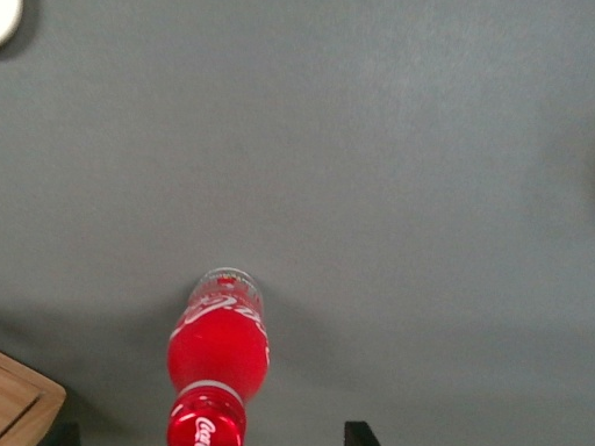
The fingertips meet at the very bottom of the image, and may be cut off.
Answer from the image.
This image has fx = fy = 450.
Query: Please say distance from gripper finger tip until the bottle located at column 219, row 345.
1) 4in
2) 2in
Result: 2
